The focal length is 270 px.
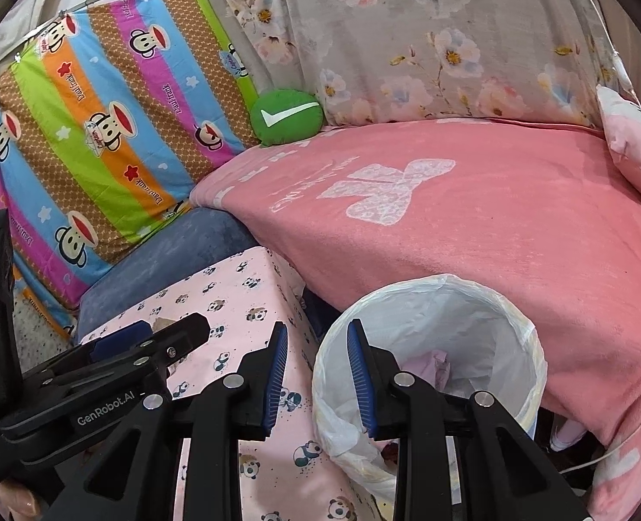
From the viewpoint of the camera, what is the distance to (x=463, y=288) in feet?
0.95

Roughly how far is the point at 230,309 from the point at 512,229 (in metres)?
0.45

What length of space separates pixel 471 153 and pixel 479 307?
394 mm

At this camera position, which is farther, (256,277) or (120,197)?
(120,197)

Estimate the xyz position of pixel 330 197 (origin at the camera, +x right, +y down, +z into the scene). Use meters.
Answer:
(0.019, -0.125, 0.524)

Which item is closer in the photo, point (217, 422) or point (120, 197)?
point (217, 422)

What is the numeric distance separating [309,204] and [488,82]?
2.246 feet

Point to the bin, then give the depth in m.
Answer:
(406, 284), 0.325 m

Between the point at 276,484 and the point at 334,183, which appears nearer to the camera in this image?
the point at 276,484

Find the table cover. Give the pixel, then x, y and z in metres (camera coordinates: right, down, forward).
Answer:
(228, 295), at (-0.166, 0.062, 0.460)

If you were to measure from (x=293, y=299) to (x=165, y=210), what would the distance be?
0.83m

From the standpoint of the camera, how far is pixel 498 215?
0.33 m

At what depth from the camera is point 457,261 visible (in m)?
0.30

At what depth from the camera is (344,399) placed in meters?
0.29

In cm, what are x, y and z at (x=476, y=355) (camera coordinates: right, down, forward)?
(22.5, 13.4, 32.2)

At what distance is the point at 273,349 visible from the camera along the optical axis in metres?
0.10

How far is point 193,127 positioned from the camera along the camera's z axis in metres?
0.97

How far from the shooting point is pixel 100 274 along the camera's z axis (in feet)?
2.75

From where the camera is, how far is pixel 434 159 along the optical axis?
1.734 ft
